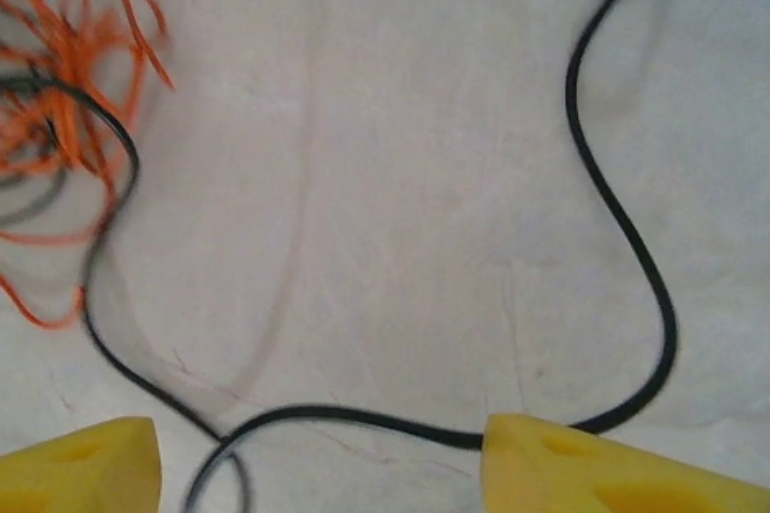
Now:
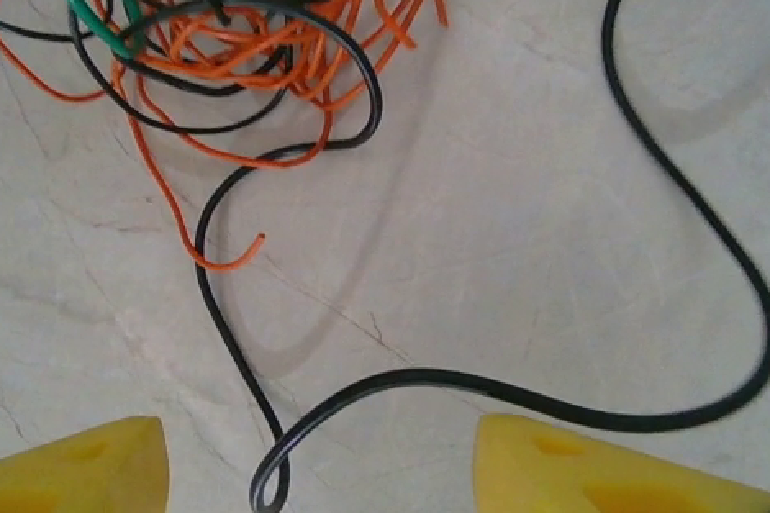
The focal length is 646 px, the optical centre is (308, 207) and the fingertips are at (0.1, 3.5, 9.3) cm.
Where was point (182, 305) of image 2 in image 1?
[20, 377]
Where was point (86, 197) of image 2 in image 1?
out of view
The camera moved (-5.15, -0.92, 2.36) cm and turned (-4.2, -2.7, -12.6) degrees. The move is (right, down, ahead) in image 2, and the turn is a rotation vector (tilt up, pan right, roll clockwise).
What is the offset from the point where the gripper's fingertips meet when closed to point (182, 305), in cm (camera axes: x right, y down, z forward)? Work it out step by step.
In image 1: (20, 377)
Lens distortion: small
With the camera's turn undone = (20, 377) rotated by (4.2, 2.7, 12.6) degrees = (35, 264)
Parallax in x = 35 - 182 = -147 px
Pixels from centre = 35 - 308 = -273 px
Depth = (focal length * move right - pixels from centre * move ahead) / parallax = (646 * (-5.15) - (-273) * 2.36) / (-147) = (-3326.9 - (-644.28)) / (-147) = -2682.62 / (-147) = 18.2 cm
Right of the camera = (x - centre x) * depth / focal length = (182 - 308) * 18.2 / 646 = -3.5 cm
Down from the camera = (y - centre y) * depth / focal length = (305 - 207) * 18.2 / 646 = 2.8 cm
Offset = (right, down, depth) - fingertips = (-3.5, 2.8, 18.2) - (0.1, 3.5, 9.3) = (-3.6, -0.7, 8.9) cm
If I closed now, would that point be between the fingertips? no
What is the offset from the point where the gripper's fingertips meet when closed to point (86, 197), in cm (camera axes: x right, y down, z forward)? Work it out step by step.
In image 1: out of view, so can't triangulate
Depth ≈ 19.0 cm
Right of the camera = (x - centre x) * depth / focal length = (86 - 308) * 19.0 / 646 = -6.5 cm
Down from the camera = (y - centre y) * depth / focal length = (197 - 207) * 19.0 / 646 = -0.3 cm
Offset = (right, down, depth) - fingertips = (-6.5, -0.3, 19.0) - (0.1, 3.5, 9.3) = (-6.6, -3.8, 9.7) cm
If I closed now, would that point be between the fingertips? no
